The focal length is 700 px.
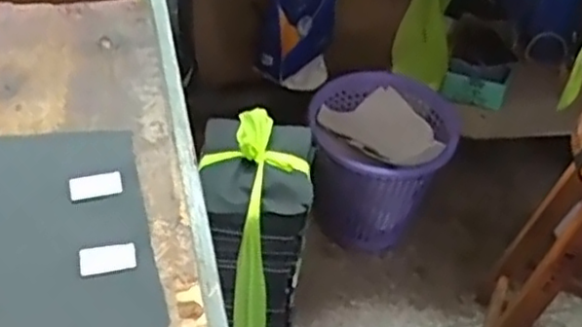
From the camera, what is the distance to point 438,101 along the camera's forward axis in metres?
1.436

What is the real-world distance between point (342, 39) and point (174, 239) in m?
1.486

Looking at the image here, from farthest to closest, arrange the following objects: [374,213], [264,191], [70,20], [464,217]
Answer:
[464,217] > [374,213] > [264,191] > [70,20]

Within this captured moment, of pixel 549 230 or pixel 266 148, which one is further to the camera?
pixel 549 230

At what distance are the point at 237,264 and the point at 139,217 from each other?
0.589 meters

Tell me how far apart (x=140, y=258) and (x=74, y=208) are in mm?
67

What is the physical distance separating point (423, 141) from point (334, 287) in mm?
357

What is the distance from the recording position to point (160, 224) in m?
0.499

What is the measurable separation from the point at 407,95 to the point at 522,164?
0.292 metres

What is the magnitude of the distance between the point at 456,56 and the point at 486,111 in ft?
0.473

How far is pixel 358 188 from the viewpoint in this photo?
132.9 cm

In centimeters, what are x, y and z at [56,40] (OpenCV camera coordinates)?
(-22.0, -11.6, 65.2)

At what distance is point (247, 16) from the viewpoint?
5.661ft

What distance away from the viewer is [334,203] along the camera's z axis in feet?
4.662

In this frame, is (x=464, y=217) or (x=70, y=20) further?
(x=464, y=217)

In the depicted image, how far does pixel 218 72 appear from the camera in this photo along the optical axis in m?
1.779

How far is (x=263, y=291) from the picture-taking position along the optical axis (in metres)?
1.110

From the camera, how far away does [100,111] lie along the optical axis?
0.580 metres

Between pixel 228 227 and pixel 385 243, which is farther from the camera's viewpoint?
pixel 385 243

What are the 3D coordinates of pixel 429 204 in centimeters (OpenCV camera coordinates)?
(30.8, 9.2, 156.5)

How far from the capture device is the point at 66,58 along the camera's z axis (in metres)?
0.634

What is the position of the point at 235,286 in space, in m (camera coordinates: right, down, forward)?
(-0.088, 0.196, 1.109)

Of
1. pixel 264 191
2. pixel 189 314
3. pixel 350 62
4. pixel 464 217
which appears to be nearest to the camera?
pixel 189 314
